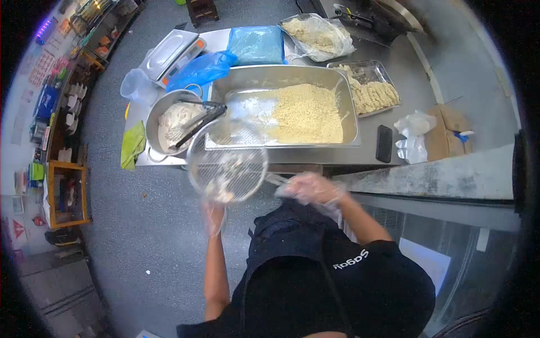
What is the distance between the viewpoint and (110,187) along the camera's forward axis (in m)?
1.232

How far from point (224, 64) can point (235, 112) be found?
0.680 feet

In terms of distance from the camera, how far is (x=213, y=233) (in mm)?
473

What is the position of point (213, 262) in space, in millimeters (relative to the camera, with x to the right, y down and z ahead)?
(-140, 258, 435)

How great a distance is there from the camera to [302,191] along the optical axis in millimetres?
386

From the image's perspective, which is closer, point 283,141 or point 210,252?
point 210,252

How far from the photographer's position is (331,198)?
35.5 centimetres

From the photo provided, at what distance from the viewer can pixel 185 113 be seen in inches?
22.83

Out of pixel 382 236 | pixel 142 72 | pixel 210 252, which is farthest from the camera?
pixel 142 72

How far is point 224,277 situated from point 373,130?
814mm

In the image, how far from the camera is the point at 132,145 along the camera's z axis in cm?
64.3

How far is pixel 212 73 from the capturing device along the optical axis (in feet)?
1.683

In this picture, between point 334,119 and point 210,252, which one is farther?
point 334,119

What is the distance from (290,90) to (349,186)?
2.359 feet

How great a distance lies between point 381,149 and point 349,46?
51.0 cm

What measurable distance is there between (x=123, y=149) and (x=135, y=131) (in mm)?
104

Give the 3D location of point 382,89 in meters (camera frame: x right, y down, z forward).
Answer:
(0.554, -0.380, 0.587)

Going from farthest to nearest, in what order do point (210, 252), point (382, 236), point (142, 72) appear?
1. point (142, 72)
2. point (210, 252)
3. point (382, 236)

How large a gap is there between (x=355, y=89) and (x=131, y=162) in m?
1.057

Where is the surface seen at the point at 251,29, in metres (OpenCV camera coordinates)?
(-0.053, -0.682, 0.623)

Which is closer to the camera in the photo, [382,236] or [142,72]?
[382,236]

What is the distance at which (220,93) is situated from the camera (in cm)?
62.1

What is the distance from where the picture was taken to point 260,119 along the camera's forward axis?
66.3cm
